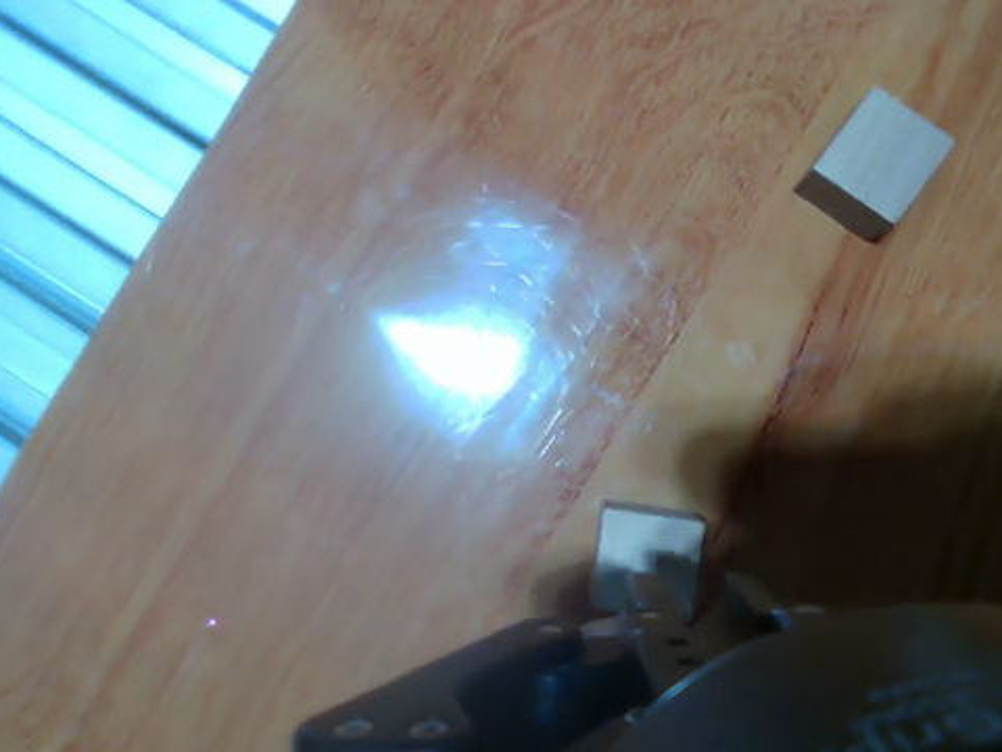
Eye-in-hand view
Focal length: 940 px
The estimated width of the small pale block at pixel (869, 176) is 1.1 in.
